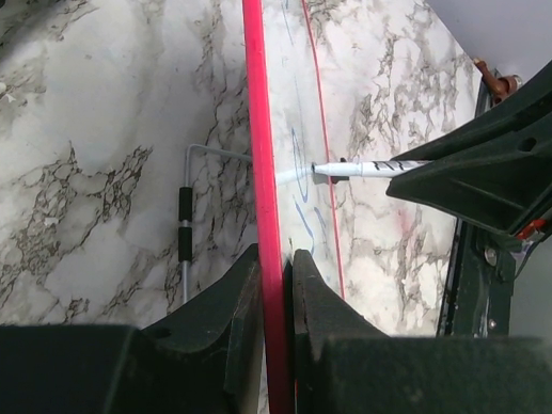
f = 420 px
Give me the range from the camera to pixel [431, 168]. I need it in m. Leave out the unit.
0.244

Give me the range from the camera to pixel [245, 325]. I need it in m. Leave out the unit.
0.089

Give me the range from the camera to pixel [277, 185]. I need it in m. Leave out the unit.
0.131

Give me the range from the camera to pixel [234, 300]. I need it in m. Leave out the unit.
0.096

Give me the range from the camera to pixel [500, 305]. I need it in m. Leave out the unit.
0.577

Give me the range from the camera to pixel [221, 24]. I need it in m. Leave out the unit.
0.409

